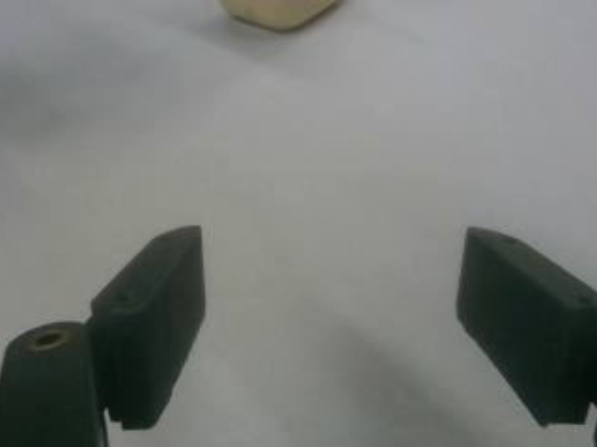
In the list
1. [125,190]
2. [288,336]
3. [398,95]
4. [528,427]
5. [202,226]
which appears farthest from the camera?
[398,95]

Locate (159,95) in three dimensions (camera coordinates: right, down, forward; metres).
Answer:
(-0.089, -0.082, 0.259)

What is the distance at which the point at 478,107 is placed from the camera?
0.214m

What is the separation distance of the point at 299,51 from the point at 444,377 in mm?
221

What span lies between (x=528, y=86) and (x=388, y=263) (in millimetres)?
140

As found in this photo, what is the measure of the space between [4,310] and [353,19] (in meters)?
0.273

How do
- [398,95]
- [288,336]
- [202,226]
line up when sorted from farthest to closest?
[398,95] → [202,226] → [288,336]

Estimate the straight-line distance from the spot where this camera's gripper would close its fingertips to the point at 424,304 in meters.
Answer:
0.058

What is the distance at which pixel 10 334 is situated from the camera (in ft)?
0.528

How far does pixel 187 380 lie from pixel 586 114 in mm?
220

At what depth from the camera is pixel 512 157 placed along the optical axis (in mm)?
189

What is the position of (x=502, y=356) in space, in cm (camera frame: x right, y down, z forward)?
(4.1, 2.7, 8.1)

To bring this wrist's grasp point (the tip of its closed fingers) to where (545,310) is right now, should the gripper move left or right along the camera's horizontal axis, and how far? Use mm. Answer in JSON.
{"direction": "right", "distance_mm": 34}

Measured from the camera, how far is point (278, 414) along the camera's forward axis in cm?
13.1

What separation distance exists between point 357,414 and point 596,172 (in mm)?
148

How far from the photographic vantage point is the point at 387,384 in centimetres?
13.3

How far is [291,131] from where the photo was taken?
220 millimetres

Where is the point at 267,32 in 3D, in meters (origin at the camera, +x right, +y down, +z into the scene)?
(-0.022, -0.139, 0.293)

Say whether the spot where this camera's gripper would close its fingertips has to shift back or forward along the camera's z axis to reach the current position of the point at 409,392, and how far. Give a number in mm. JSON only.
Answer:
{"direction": "forward", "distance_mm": 18}

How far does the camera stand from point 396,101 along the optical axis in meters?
0.225

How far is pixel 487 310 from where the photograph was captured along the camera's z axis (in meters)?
0.085

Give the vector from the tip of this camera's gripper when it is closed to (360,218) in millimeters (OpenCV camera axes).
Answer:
(19, -9, 65)

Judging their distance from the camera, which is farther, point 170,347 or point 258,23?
point 258,23

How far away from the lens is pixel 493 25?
26.2cm

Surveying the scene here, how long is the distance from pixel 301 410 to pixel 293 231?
0.241ft

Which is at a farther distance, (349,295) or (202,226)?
(202,226)

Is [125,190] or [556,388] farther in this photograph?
[125,190]
